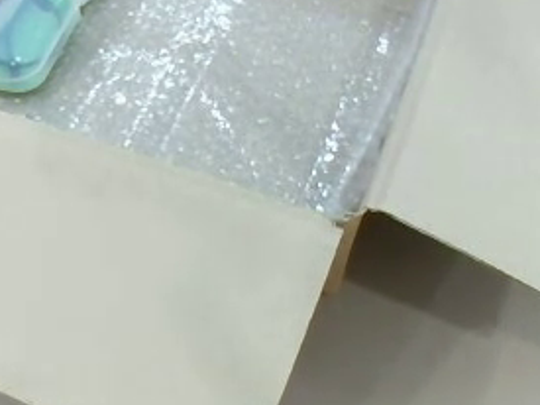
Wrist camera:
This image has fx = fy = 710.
[request] Is the surface at (376,46) nearer the camera than the surface at (419,207) is? True or false?
[reply] False
[request] How distant is the surface at (175,48) from the surface at (116,396), in millimeters?
[reply] 247
[request] Between the surface at (54,65) and the surface at (419,207), what's the distance, in millimeters?
[reply] 272
[request] Would you say the surface at (299,246) lies more than 200 millimetres from where the camera is? True or false?
[reply] True
[request] Could you check which is nearer to the camera, the surface at (175,48) or the surface at (116,396)?
[reply] surface at (116,396)
